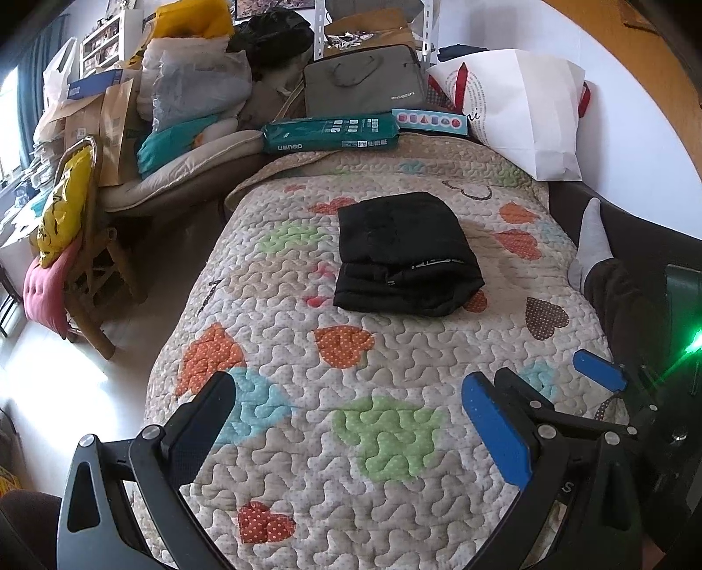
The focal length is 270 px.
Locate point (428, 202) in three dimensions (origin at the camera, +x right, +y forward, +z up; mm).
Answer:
(115, 362, 133)

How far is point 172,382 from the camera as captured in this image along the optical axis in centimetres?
24.2

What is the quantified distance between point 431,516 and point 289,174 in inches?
25.69

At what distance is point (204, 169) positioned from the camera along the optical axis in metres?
0.508

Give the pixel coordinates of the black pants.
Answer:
(405,254)

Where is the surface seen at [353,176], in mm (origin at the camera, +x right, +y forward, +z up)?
(11, 567, 266)

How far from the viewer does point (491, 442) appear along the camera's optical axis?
0.076 m

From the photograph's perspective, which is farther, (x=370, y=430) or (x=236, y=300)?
(x=236, y=300)

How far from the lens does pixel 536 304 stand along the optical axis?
30.8 centimetres

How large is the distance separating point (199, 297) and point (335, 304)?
19.7 cm

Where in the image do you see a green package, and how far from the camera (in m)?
(331,133), 0.549 m

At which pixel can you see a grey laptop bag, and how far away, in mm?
(363, 86), 650 mm

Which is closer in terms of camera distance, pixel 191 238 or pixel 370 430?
pixel 370 430

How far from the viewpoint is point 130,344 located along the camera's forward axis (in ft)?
2.104

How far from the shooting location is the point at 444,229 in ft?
1.045

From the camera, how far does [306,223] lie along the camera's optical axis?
0.426m

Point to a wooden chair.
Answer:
(83,272)

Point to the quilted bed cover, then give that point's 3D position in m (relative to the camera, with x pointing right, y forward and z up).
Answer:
(386, 373), at (0.036, 0.250, -0.076)

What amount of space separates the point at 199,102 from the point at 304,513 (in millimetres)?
894

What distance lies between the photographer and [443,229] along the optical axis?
0.319 metres

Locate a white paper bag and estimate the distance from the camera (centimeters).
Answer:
(526,109), 39.7 centimeters

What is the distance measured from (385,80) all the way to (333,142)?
340mm

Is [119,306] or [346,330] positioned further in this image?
[119,306]
